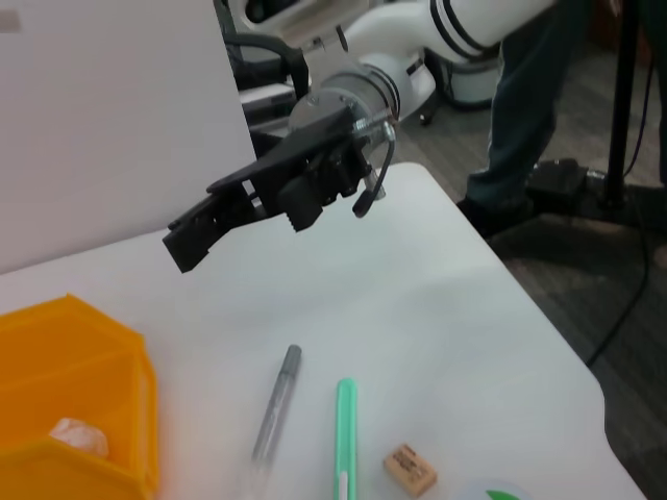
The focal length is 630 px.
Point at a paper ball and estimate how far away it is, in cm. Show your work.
Position in the image: (79, 436)
Edges: (57, 424), (109, 448)
Span in pixels = sqrt((109 - 57)^2 + (448 - 424)^2) = 57 px
Physical span ≈ 4.3 cm
Depth = focal length * physical span / span in pixels = 630 * 4.3 / 57 = 47.5 cm
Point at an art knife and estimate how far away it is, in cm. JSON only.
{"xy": [273, 406], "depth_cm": 50.6}
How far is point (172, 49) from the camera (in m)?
0.692
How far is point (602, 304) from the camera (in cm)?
162.0
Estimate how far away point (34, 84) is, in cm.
67.3
